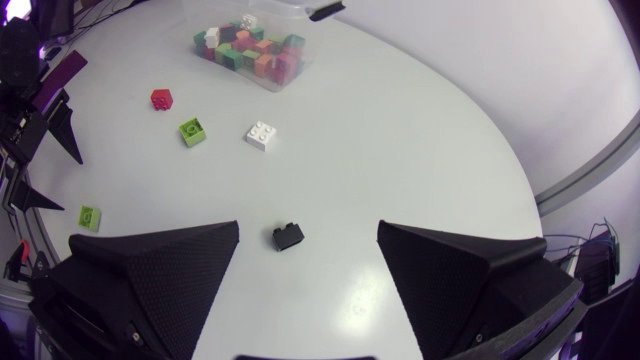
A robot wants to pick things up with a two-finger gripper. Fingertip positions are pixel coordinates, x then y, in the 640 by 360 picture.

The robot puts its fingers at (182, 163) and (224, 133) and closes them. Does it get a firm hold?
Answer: No

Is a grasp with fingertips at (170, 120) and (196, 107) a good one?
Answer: No

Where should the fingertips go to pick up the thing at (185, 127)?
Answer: [[178, 144], [208, 127]]

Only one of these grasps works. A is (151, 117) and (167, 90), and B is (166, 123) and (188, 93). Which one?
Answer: A

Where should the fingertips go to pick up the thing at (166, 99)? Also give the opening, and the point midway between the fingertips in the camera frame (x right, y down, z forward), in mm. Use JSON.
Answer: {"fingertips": [[151, 118], [175, 89]], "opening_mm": 72, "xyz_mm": [-256, -113, 325]}

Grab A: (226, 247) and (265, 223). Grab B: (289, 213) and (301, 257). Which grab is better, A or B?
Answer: B

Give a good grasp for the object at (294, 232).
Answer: [[277, 221], [294, 254]]

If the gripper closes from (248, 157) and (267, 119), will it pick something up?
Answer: Yes

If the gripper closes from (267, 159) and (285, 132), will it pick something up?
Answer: No

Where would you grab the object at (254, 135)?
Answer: [[246, 131], [277, 146]]

